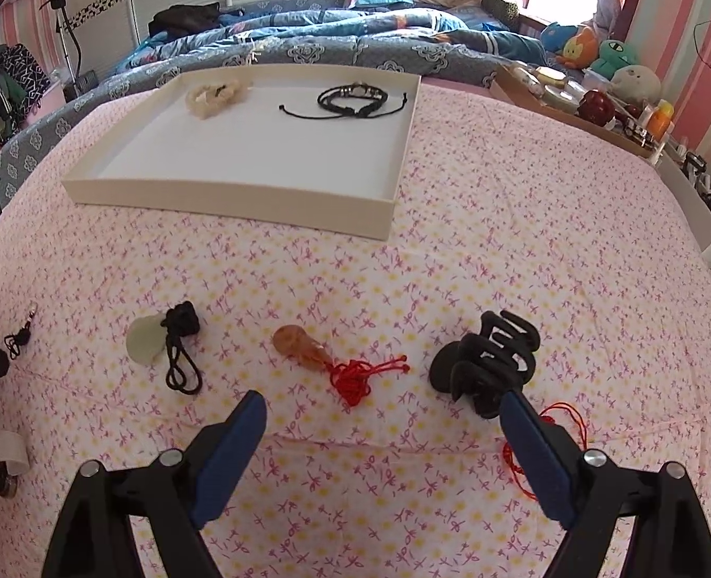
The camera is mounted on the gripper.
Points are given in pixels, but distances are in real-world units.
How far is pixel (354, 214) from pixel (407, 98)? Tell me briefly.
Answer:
9 in
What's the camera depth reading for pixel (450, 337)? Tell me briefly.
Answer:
Maybe 7 in.
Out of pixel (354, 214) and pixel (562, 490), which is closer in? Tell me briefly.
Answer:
Pixel (562, 490), it seems.
